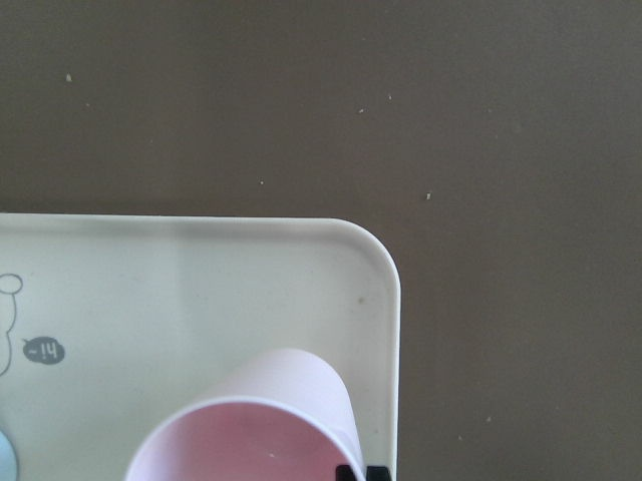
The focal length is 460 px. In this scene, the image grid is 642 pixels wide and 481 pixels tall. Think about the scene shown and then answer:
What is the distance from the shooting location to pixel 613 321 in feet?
0.683

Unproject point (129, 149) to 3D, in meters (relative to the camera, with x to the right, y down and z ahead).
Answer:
(-0.105, -0.049, 0.254)

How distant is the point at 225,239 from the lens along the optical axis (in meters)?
0.242

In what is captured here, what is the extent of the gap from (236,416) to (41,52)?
228 millimetres

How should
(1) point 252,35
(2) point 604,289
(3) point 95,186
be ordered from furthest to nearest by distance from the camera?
(3) point 95,186 → (1) point 252,35 → (2) point 604,289

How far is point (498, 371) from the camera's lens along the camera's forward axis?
0.718 feet

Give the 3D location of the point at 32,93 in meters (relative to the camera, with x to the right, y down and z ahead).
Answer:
(-0.166, -0.083, 0.264)

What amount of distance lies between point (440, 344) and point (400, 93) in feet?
0.402

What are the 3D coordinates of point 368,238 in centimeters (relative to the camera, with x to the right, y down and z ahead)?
(2.2, 0.0, 22.1)

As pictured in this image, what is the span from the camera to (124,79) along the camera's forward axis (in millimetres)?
253

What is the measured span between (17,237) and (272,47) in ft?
0.595

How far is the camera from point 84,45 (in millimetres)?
257

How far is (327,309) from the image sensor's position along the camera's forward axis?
0.233 metres

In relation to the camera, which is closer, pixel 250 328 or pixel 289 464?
pixel 289 464

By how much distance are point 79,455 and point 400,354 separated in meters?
0.193

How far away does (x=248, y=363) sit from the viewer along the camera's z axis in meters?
0.235

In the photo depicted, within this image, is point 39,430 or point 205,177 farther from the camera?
point 39,430

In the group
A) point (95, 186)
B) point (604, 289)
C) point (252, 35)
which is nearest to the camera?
point (604, 289)

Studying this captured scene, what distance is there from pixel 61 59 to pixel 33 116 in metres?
0.036

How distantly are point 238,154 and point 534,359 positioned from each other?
0.576ft

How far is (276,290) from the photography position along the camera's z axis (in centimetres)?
23.8

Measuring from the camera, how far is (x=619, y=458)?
0.209 metres
